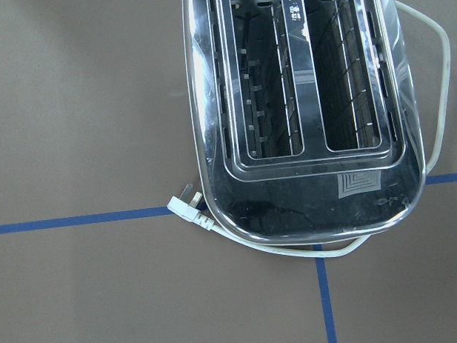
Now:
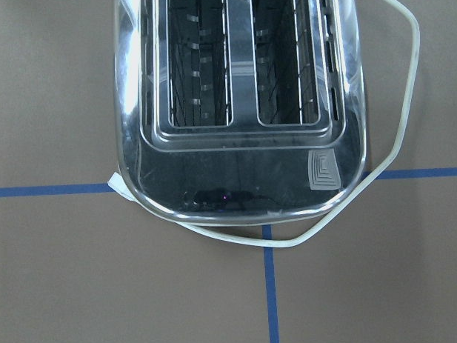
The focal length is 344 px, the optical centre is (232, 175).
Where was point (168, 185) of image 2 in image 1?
[253, 212]
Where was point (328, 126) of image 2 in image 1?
[389, 148]
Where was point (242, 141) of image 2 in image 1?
[313, 167]
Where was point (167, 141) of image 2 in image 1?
[247, 171]
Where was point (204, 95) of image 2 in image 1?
[257, 121]
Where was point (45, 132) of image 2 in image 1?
[104, 163]
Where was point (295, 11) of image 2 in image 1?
[342, 41]
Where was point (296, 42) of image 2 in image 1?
[346, 69]
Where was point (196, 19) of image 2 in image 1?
[245, 51]
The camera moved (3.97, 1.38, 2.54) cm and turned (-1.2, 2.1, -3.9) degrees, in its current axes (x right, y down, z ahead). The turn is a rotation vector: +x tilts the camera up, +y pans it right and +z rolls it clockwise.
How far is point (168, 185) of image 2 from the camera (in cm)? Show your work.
Match in image 1: (253, 212)
Lens distortion: small
Corrected for the turn = (253, 212) rotated by (1.2, -2.1, 3.9) degrees = (238, 206)
Parallax in x = 238 - 168 = 70 px
Pixels from centre = 238 - 232 = 6 px
Depth = (focal length * move right - pixels from centre * move ahead) / parallax = (344 * 3.97 - 6 * 2.54) / 70 = (1365.68 - 15.24) / 70 = 1350.44 / 70 = 19.3 cm
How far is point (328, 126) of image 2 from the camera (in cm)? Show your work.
Match in image 1: (389, 148)
Lens distortion: small
Corrected for the turn = (389, 148) rotated by (1.2, -2.1, 3.9) degrees = (376, 151)
Parallax in x = 376 - 328 = 48 px
Pixels from centre = 376 - 232 = 144 px
Depth = (focal length * move right - pixels from centre * move ahead) / parallax = (344 * 3.97 - 144 * 2.54) / 48 = (1365.68 - 365.76) / 48 = 999.92 / 48 = 20.8 cm
